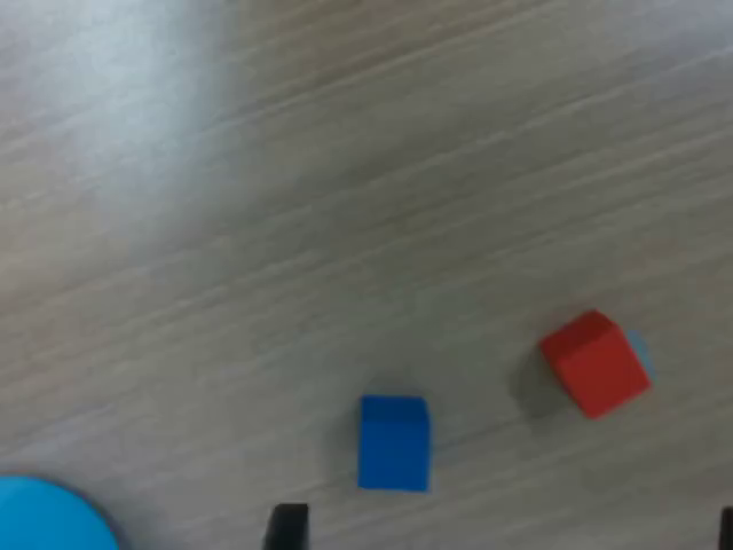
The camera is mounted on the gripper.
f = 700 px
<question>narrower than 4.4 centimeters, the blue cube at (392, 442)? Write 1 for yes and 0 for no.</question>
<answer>1</answer>
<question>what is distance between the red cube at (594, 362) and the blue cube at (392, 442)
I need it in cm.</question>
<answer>Roughly 7.6 centimeters</answer>
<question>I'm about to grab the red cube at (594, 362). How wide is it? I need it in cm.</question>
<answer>Roughly 2.8 centimeters</answer>
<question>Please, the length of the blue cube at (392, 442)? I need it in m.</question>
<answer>Roughly 0.035 meters</answer>
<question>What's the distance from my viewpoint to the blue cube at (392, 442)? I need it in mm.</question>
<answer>Roughly 246 millimeters</answer>
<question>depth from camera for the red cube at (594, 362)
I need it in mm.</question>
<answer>Roughly 244 millimeters</answer>
